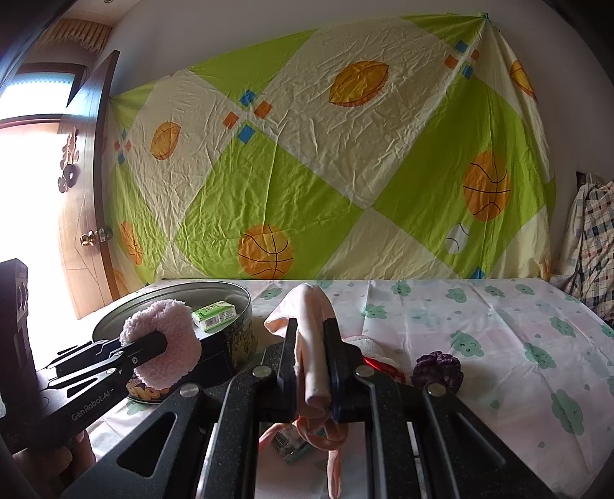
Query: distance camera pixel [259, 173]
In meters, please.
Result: 0.504 m from the camera.
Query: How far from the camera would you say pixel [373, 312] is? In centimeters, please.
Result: Close to 38.3 cm.
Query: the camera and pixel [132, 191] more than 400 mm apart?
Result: yep
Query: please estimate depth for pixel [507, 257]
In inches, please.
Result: Close to 16.5 in.
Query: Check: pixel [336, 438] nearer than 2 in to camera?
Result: nope
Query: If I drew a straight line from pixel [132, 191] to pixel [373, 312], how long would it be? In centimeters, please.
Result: Approximately 82.7 cm.
